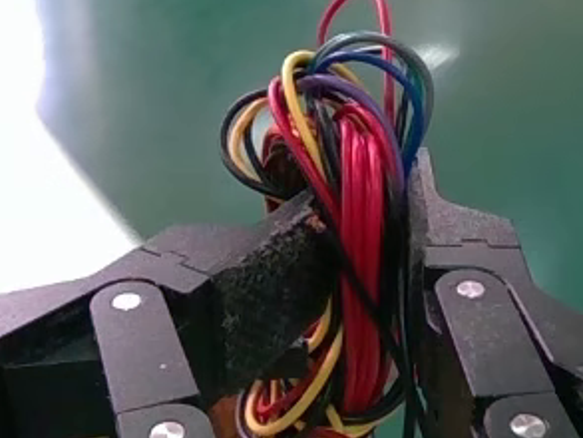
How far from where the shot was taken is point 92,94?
2072 mm

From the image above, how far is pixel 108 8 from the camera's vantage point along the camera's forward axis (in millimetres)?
2384

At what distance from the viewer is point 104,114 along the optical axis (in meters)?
2.00

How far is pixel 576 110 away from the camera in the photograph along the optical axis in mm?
2090

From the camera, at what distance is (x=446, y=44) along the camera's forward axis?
7.601 ft

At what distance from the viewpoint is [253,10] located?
2.34 m

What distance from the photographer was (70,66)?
2.17 m
